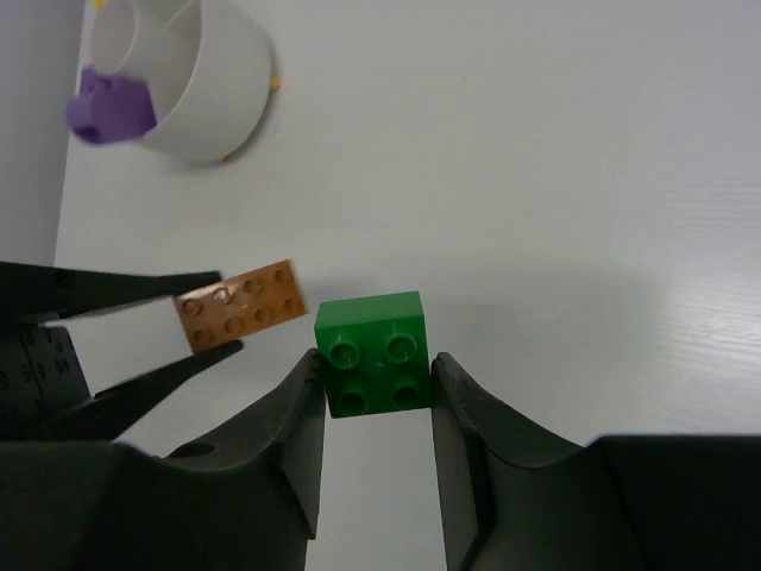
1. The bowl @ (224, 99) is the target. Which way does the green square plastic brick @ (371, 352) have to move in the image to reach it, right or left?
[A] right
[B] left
[B]
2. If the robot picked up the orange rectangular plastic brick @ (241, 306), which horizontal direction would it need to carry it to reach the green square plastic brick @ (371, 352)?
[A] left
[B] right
[B]
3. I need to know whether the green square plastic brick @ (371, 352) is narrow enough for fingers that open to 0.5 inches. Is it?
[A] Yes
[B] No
[B]
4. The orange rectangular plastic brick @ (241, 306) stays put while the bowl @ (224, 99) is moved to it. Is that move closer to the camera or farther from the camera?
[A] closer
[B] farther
[A]
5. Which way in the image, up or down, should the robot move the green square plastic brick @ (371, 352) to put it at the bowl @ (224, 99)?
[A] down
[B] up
[B]
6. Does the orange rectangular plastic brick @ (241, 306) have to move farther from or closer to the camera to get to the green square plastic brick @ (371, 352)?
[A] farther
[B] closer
[B]
